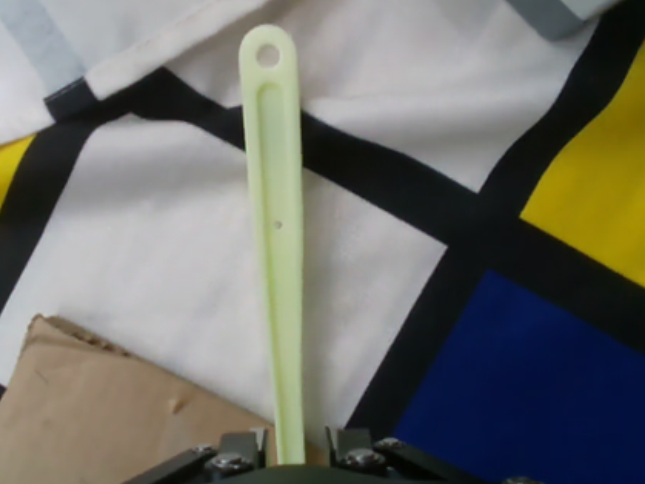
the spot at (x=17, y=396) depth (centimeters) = 32
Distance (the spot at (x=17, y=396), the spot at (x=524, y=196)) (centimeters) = 25
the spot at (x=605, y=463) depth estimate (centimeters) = 32
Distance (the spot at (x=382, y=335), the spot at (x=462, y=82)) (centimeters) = 12
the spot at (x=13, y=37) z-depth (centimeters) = 30
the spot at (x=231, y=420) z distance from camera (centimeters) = 32
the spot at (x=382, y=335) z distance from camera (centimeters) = 32
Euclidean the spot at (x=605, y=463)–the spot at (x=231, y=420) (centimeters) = 17
